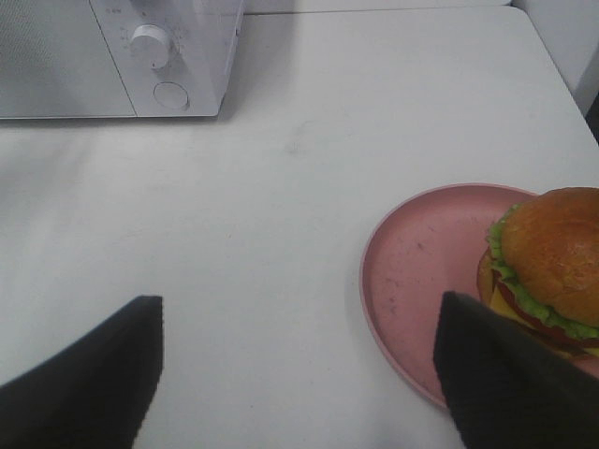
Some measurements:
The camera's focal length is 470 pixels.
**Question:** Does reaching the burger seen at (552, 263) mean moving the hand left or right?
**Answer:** right

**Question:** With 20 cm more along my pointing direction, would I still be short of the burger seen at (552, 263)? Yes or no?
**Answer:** no

